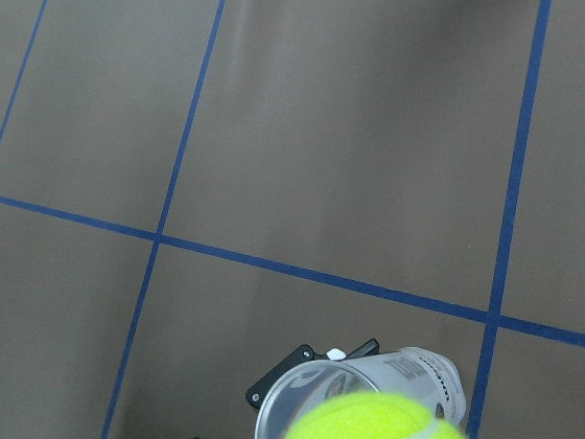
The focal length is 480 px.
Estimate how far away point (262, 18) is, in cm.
59.6
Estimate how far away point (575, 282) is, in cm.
39.1
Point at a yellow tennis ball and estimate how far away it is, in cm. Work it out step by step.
Pixel: (357, 428)
Edges: (290, 428), (455, 428)
Size in pixels = 455 - 290 = 165 px
Actual size ≈ 5.4 cm
Distance = focal length * actual size / size in pixels = 480 * 5.4 / 165 = 15.7 cm
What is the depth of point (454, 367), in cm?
39.8
